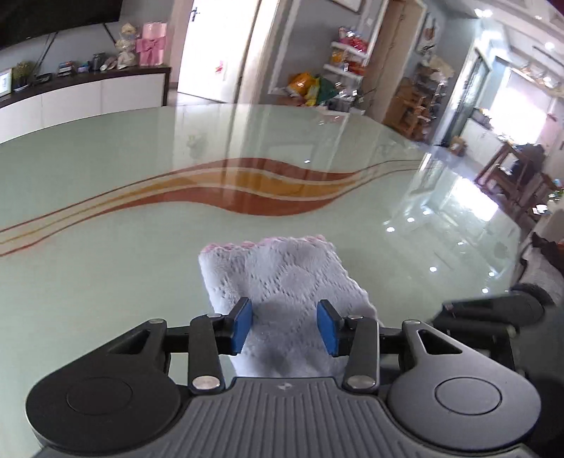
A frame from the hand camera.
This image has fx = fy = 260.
Q1. Please tell me the depth of the counter seen at <105, 267> as seen from the camera. Give it in cm. Roughly is fine. Digits only.
A1. 17

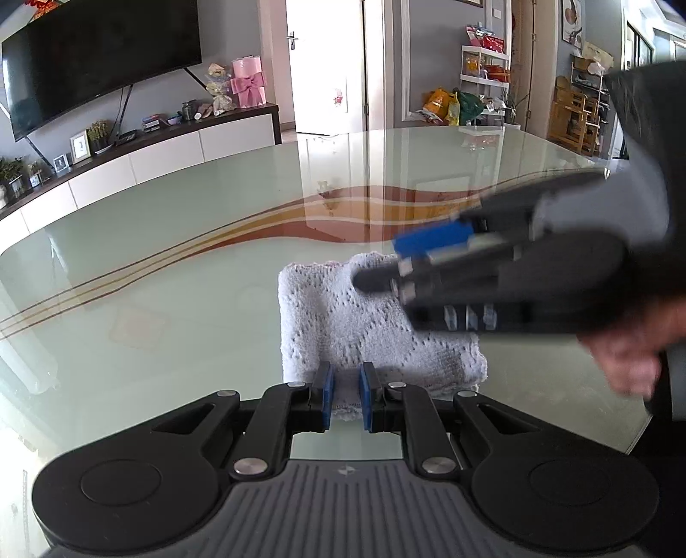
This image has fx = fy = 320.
Q2. Please tell me the depth of the surface at <410, 123> as seen from the camera. Give it in cm. Roughly is fine. Digits only.
A2. 202

